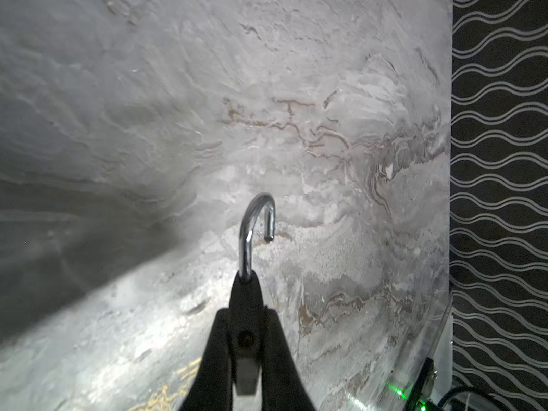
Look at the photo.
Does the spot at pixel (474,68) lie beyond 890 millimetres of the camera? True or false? False.
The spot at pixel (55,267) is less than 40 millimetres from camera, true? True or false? False.
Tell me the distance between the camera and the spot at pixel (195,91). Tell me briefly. 113 millimetres or so.
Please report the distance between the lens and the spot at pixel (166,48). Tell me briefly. Depth: 101 millimetres.
